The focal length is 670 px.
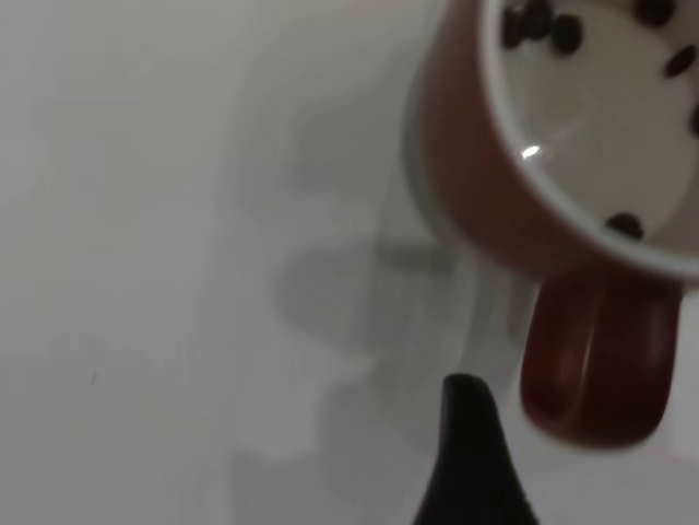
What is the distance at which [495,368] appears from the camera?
8.31 inches

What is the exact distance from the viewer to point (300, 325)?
0.217 m

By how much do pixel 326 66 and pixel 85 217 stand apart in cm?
9.3

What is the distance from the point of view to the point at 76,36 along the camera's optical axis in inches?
8.74

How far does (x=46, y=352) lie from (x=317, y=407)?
0.303 feet

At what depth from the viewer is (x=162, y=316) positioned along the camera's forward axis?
221 mm

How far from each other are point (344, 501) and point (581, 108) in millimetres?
144

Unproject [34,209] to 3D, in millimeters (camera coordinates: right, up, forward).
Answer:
(-107, 20, 224)

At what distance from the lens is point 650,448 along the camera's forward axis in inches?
8.19

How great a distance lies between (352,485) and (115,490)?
79 mm

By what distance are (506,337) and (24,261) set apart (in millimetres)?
160

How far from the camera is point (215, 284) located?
21.9cm

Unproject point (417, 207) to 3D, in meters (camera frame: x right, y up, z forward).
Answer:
(0.019, 0.020, 0.213)

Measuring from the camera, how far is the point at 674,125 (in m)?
0.204

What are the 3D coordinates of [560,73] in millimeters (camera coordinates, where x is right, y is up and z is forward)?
(63, 61, 208)

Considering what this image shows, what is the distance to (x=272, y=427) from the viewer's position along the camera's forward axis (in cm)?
21.8

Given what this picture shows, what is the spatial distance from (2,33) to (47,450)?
0.139 m

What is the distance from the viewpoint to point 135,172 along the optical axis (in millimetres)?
221
